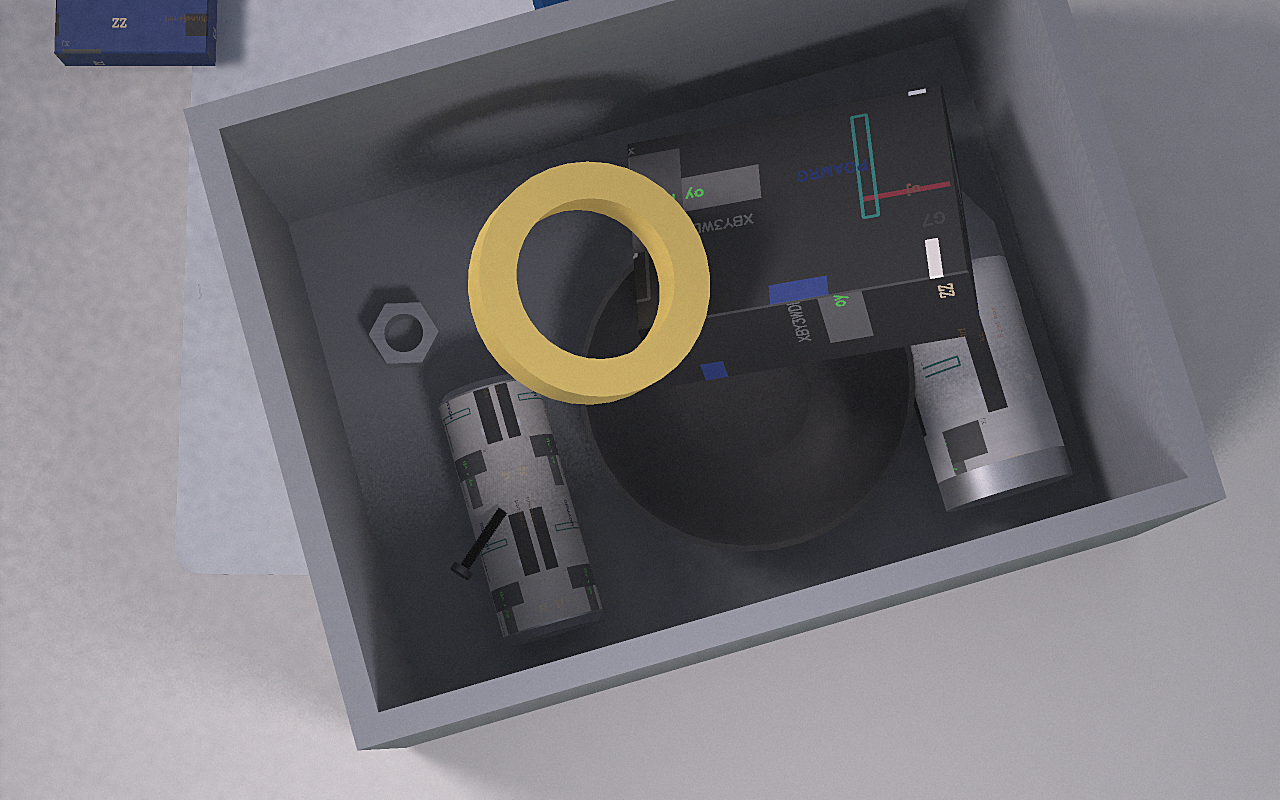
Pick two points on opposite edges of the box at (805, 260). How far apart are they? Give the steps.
Actual span ≈ 12.7 cm
Edges: (781, 115), (822, 360)
Span in the image = sqrt((822 - 781)^2 + (360 - 115)^2) = 248 px
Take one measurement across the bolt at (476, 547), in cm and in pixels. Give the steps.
Actual span ≈ 4.0 cm
Edges: (458, 575), (501, 510)
Span in the image = sqrt((501 - 458)^2 + (575 - 510)^2) = 78 px
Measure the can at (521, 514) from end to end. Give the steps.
Actual span ≈ 13.5 cm
Edges: (483, 380), (556, 634)
Span in the image = sqrt((556 - 483)^2 + (634 - 380)^2) = 264 px
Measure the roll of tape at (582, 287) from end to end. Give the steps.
Actual span ≈ 11.4 cm
Edges: (493, 355), (684, 211)
Span in the image = sqrt((684 - 493)^2 + (355 - 211)^2) = 239 px
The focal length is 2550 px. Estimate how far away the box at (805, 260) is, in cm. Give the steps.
Distance = focal length * actual span / span in the image = 2550 * 12.7 / 248 = 130.6 cm
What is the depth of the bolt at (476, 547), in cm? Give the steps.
Distance = focal length * actual span / span in the image = 2550 * 4.0 / 78 = 130.8 cm
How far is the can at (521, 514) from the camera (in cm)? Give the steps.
Distance = focal length * actual span / span in the image = 2550 * 13.5 / 264 = 130.4 cm
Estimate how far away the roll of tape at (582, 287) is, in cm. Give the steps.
Distance = focal length * actual span / span in the image = 2550 * 11.4 / 239 = 121.6 cm
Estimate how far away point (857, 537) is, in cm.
134.9
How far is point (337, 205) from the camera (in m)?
1.364
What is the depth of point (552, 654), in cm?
134.2
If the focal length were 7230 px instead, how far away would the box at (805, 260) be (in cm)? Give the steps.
Distance = focal length * actual span / span in the image = 7230 * 12.7 / 248 = 370.2 cm
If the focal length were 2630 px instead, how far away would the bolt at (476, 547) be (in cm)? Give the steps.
Distance = focal length * actual span / span in the image = 2630 * 4.0 / 78 = 134.9 cm
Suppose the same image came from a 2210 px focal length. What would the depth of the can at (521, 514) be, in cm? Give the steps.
Distance = focal length * actual span / span in the image = 2210 * 13.5 / 264 = 113.0 cm
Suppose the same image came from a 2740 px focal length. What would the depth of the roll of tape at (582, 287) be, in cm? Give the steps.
Distance = focal length * actual span / span in the image = 2740 * 11.4 / 239 = 130.7 cm
